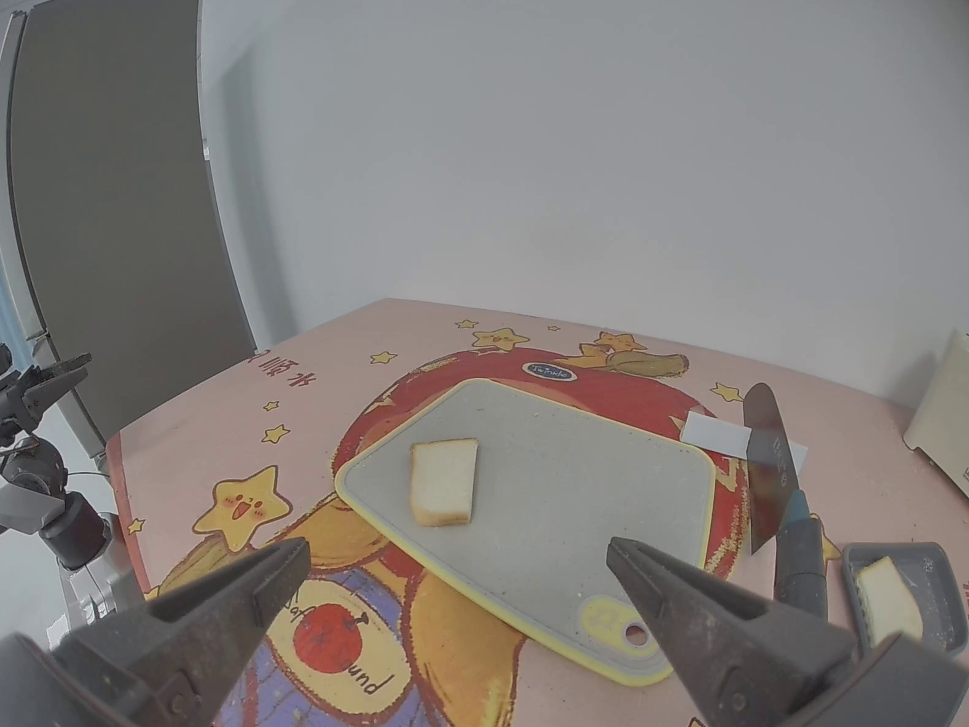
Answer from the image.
The photo places the bread at column 445, row 480 at a depth of 22.2 cm.
The width of the bread at column 445, row 480 is 4.5 cm.
